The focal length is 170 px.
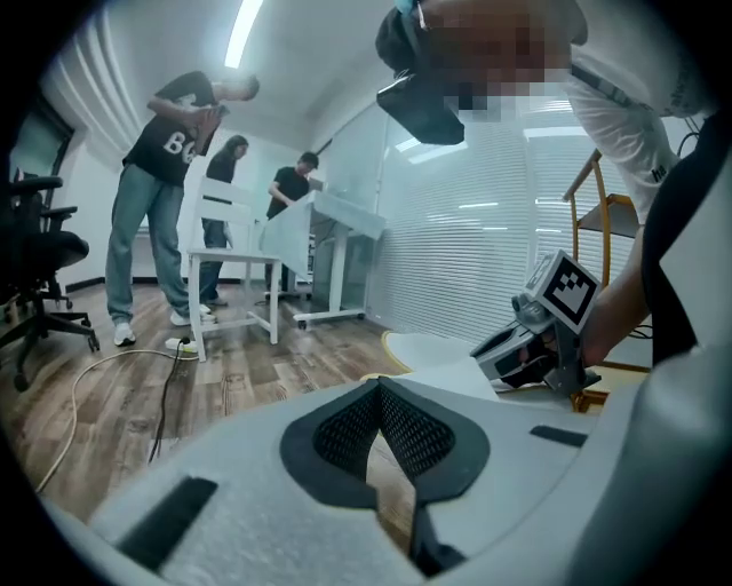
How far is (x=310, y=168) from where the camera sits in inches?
63.19

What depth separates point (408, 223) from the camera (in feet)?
3.706

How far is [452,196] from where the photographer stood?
0.894m

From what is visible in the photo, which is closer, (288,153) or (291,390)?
(291,390)

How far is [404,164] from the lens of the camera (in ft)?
3.727

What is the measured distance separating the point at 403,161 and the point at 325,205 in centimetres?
79.8

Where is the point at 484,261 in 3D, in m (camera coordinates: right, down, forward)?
(0.586, -0.171, 0.794)

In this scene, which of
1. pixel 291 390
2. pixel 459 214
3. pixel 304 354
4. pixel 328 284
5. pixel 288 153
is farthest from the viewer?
pixel 288 153

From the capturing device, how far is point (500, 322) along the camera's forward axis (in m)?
0.737

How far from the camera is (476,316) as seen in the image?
828 mm

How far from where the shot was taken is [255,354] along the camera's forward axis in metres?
0.637

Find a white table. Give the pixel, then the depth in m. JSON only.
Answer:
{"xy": [288, 236], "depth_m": 1.014}

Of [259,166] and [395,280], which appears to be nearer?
[395,280]

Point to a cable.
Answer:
(117, 353)

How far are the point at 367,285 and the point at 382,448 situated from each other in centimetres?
118.1

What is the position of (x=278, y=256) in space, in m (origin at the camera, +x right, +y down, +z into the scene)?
(-0.409, -0.166, 0.702)

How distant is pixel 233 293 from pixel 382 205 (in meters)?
1.824

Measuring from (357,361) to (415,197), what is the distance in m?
1.091

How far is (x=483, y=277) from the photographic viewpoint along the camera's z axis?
80.1cm
